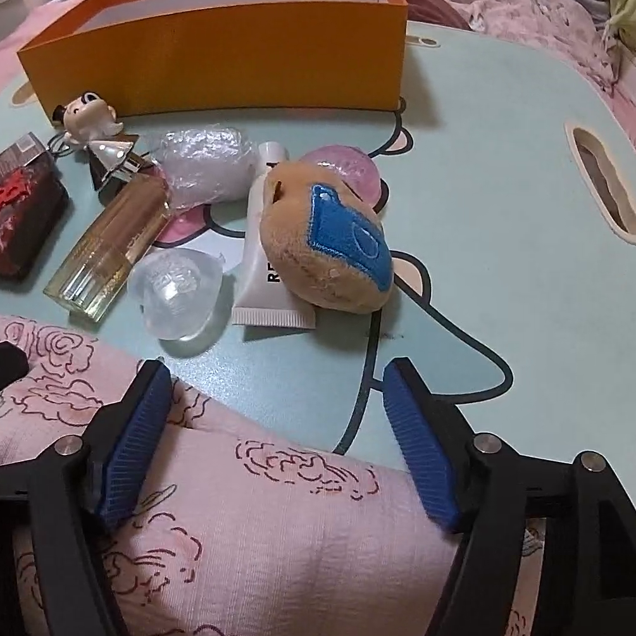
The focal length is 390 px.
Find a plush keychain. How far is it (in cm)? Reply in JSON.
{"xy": [320, 237], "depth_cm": 10.6}
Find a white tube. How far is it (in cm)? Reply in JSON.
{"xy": [264, 303], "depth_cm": 13.4}
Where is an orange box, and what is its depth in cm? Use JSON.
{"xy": [302, 31], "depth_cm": 17.2}
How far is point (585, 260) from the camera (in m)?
0.142
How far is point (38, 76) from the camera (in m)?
0.200
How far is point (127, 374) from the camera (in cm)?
12.0
